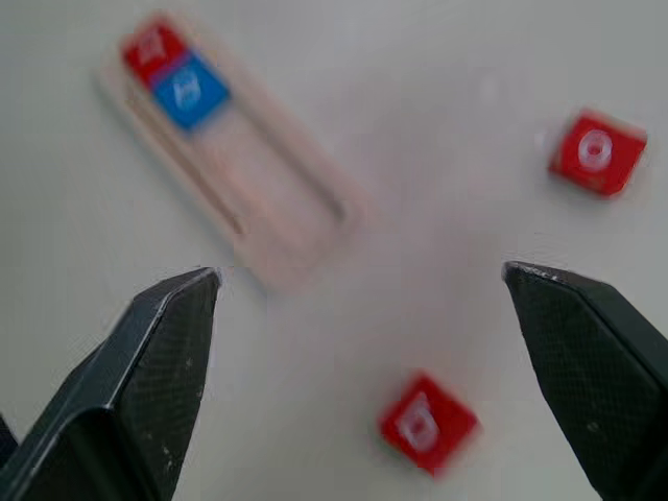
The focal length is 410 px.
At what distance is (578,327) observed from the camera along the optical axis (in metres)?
0.073

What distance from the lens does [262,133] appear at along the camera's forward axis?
0.209m

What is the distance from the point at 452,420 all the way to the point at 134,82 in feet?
0.755

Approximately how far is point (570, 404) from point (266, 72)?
0.656 feet

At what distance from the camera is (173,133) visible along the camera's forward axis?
0.704 feet

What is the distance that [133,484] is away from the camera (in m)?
0.062

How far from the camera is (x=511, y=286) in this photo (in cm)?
10.1

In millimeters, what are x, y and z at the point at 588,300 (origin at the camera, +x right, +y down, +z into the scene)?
(46, 9, 72)

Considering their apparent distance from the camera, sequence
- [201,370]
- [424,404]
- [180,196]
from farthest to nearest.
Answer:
[180,196] > [424,404] > [201,370]

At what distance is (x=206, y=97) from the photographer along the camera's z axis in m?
0.215

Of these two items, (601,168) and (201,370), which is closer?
(201,370)

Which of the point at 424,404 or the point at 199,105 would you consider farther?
the point at 199,105

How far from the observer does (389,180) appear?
19.8 centimetres

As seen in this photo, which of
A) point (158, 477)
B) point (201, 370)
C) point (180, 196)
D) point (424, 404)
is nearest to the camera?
point (158, 477)

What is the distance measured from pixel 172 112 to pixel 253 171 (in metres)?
0.056

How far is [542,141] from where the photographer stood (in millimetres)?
192

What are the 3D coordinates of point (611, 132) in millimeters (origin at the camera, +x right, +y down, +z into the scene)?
(129, -54, 186)

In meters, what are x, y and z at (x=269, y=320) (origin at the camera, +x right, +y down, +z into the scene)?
(-0.027, 0.033, 0.192)

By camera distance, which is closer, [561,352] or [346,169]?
[561,352]

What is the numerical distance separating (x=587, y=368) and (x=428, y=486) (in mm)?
118

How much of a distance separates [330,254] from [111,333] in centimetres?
13.4

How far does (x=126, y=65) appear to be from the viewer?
0.225 m

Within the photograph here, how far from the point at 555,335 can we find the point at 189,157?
187 millimetres
